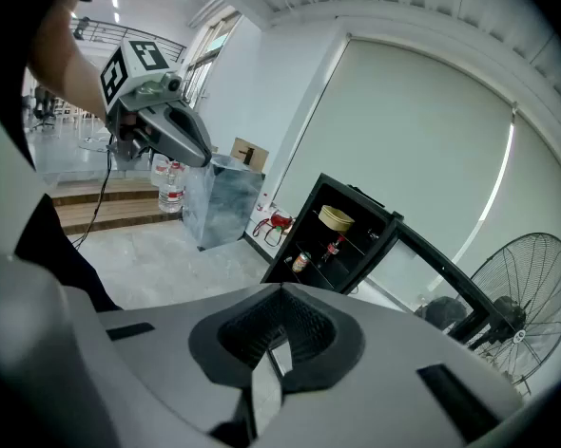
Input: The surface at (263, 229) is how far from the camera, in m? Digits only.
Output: 1.48
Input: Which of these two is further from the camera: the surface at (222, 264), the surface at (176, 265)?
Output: surface at (222, 264)
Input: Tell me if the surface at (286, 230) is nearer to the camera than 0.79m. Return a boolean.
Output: false
